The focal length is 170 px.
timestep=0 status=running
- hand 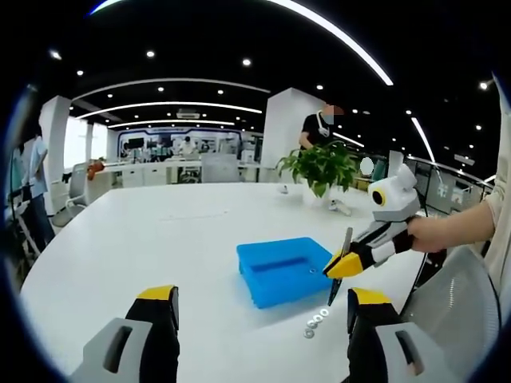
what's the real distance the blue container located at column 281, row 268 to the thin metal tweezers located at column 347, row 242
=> Estimated: 15.8 cm.
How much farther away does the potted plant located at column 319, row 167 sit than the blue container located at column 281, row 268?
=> Close to 33.3 cm.
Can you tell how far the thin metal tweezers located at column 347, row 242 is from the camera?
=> Approximately 20.9 cm.
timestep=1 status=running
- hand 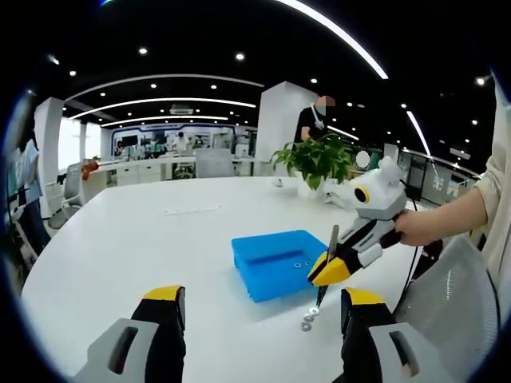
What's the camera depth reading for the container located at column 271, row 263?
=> The container located at column 271, row 263 sits about 32.3 cm away.
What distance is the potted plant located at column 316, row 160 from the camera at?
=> Maybe 65.1 cm.
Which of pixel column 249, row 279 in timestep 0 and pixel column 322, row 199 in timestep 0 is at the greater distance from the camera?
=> That's pixel column 322, row 199 in timestep 0.
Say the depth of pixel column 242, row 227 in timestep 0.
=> Approximately 49.6 cm.
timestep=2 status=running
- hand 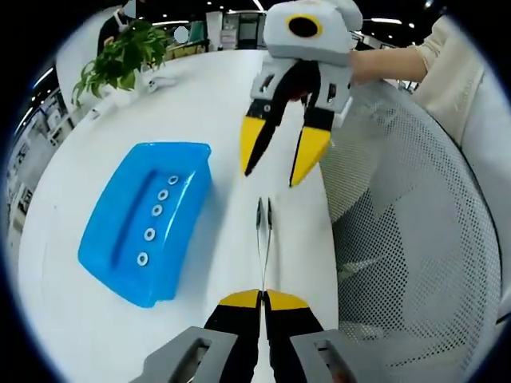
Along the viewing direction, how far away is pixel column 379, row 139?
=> Looks like 18.0 cm.
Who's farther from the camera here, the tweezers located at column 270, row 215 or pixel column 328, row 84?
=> The tweezers located at column 270, row 215 is the more distant one.
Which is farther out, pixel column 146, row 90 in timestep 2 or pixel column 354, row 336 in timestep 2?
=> It would be pixel column 146, row 90 in timestep 2.
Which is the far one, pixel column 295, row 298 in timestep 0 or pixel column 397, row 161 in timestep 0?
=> I think pixel column 397, row 161 in timestep 0.
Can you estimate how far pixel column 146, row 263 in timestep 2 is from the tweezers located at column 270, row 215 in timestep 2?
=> 14.9 cm
